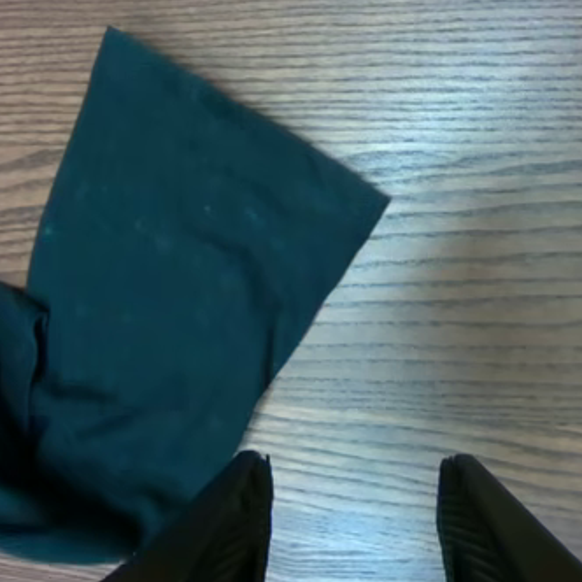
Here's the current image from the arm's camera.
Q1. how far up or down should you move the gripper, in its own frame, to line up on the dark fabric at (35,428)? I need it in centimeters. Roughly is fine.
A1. down: 12 centimeters

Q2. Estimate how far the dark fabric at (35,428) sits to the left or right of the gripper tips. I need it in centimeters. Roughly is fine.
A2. left: 16 centimeters

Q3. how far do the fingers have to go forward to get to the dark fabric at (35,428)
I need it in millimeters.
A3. 159 millimeters

